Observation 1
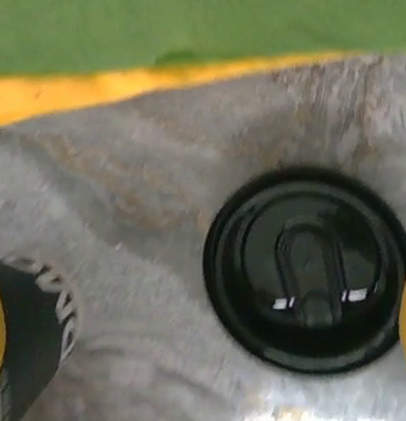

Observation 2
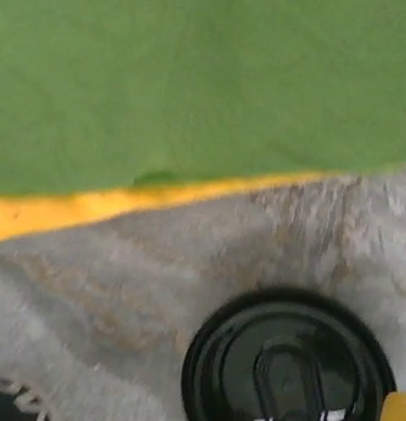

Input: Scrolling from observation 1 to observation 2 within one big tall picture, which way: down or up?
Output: up
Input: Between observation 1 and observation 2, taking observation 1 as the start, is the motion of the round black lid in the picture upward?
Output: no
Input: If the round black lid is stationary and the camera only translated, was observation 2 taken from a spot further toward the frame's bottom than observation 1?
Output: no
